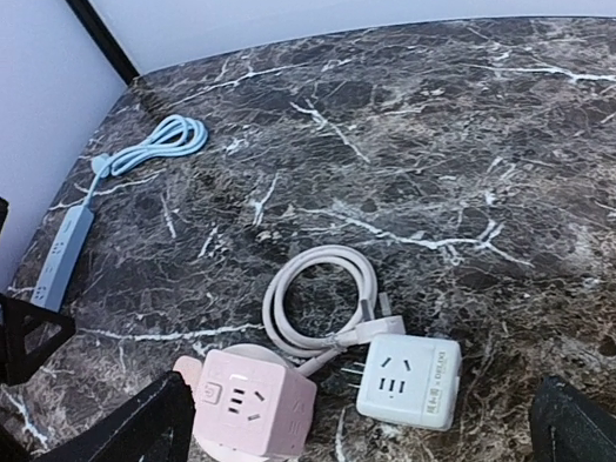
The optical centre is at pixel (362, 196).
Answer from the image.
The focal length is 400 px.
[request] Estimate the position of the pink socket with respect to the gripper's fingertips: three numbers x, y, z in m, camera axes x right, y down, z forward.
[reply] (-0.067, 0.074, 0.117)
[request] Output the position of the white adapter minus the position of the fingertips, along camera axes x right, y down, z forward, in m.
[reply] (0.028, 0.061, 0.133)
